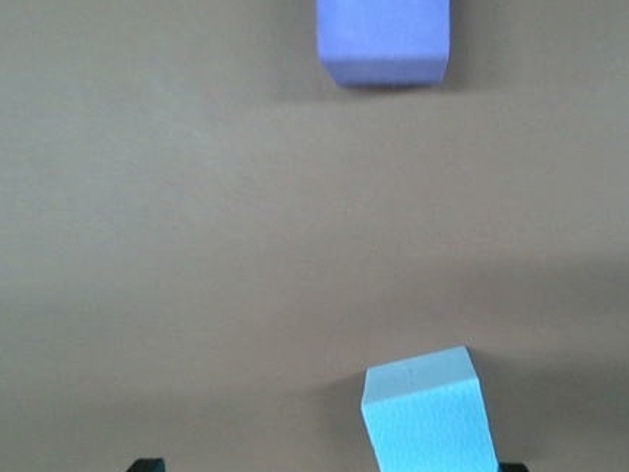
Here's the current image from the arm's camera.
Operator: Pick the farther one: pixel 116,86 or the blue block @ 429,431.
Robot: pixel 116,86
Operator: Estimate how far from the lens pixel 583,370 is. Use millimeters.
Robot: 311 millimeters
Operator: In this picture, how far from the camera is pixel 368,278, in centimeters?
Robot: 32.5 centimeters
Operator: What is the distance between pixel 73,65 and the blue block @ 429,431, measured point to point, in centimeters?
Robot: 28.0 centimeters
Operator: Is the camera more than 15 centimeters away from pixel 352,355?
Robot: yes
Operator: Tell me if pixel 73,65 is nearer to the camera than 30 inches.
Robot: yes
